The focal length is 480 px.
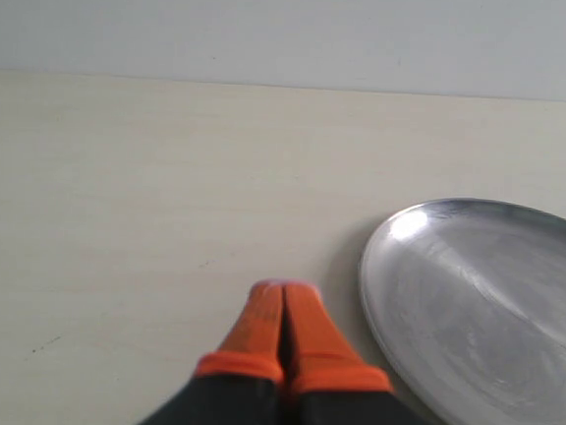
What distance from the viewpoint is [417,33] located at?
24.69 inches

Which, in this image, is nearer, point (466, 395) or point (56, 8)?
point (466, 395)

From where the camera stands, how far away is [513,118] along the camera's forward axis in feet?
2.104

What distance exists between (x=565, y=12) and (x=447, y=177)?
316 millimetres

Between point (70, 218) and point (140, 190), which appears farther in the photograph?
point (140, 190)

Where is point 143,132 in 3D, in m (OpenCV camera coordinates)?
(-0.152, -0.087, 0.525)

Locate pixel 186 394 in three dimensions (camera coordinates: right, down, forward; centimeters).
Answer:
(-1.4, 2.6, 7.2)

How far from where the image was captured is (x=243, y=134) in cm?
54.4

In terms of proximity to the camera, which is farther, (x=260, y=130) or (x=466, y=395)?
(x=260, y=130)

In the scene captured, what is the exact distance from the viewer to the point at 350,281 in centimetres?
37.7

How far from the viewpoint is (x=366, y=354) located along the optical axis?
1.067ft

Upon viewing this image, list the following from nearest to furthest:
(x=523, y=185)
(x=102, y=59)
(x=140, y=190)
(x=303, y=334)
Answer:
(x=303, y=334)
(x=140, y=190)
(x=523, y=185)
(x=102, y=59)

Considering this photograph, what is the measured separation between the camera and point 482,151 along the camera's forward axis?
564mm

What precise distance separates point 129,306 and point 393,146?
34.7 centimetres

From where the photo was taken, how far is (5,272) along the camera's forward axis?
35.2cm

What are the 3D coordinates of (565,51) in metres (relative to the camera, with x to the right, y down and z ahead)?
(0.384, -0.219, 0.656)

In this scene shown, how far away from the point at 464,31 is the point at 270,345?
0.647 meters

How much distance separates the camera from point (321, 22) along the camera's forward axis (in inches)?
23.96

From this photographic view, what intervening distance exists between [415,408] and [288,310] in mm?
233

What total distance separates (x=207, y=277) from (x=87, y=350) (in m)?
0.094

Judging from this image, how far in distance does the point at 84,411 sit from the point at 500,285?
0.309m

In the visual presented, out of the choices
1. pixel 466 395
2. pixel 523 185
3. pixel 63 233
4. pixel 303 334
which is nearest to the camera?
pixel 303 334

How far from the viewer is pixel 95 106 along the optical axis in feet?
1.844
